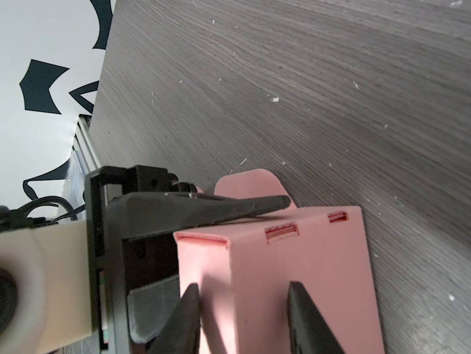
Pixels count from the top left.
Relative to where the gripper currently aims, the pink box at pixel x=291, y=266 lies 19mm right and 5mm up.
The pink box at pixel x=291, y=266 is at a depth of 99mm.
